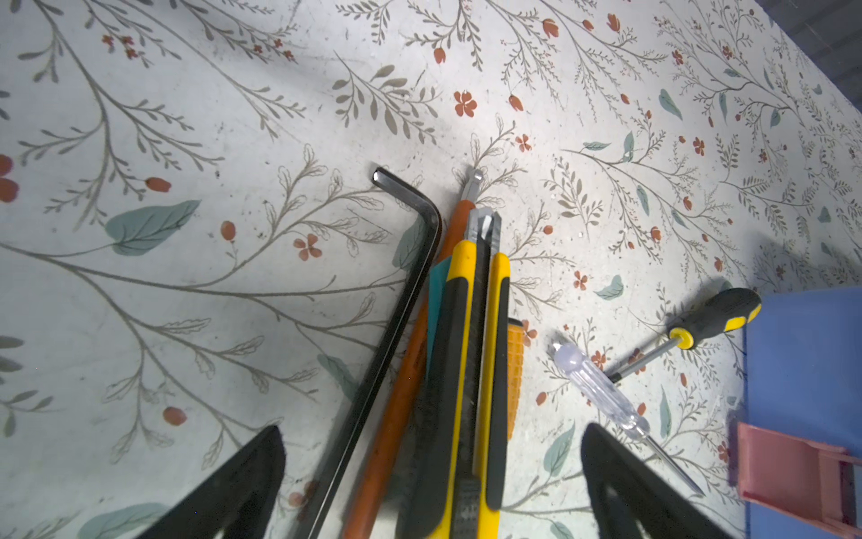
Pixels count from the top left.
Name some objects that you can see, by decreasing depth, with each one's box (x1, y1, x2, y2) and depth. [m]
- yellow black screwdriver: [607, 288, 761, 383]; 0.221 m
- clear handle screwdriver: [552, 338, 704, 496]; 0.175 m
- orange pen: [343, 170, 483, 539]; 0.133 m
- yellow black utility knife: [400, 209, 510, 539]; 0.117 m

